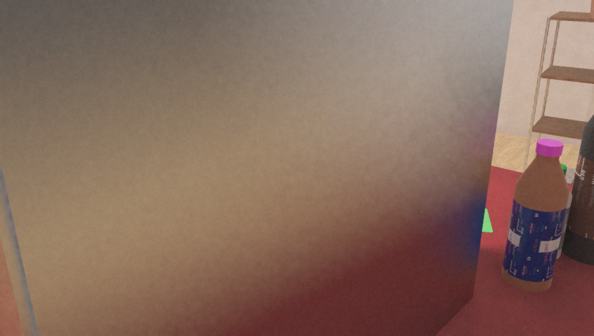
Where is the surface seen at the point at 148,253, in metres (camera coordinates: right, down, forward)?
(-0.076, 0.044, 0.285)

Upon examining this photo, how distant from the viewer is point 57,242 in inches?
9.61

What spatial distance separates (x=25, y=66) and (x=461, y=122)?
1.394 ft

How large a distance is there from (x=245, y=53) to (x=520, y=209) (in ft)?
1.671

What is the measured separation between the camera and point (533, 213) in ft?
2.224

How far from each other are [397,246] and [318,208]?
0.142 meters

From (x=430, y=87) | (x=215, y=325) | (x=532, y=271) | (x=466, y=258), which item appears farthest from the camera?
(x=532, y=271)

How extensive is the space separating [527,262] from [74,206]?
611mm

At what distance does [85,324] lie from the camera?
0.266 m

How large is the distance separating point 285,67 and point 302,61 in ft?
0.053

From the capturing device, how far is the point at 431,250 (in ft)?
1.857

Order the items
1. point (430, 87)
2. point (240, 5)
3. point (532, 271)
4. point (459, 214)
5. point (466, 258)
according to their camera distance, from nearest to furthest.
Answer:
point (240, 5) < point (430, 87) < point (459, 214) < point (466, 258) < point (532, 271)

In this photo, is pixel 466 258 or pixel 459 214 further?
pixel 466 258

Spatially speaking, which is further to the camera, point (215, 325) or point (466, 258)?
point (466, 258)

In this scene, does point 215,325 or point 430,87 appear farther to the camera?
point 430,87

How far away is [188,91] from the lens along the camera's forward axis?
10.97 inches

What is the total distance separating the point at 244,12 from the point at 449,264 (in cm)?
42.1

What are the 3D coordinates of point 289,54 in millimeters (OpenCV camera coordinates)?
(-4, -68, 329)

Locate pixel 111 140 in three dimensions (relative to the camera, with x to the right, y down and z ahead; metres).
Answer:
(-0.085, -0.013, 0.252)

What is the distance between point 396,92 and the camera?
0.435m

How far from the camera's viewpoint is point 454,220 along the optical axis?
23.38 inches

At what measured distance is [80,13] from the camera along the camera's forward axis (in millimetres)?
226

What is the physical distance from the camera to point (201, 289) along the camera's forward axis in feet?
1.054
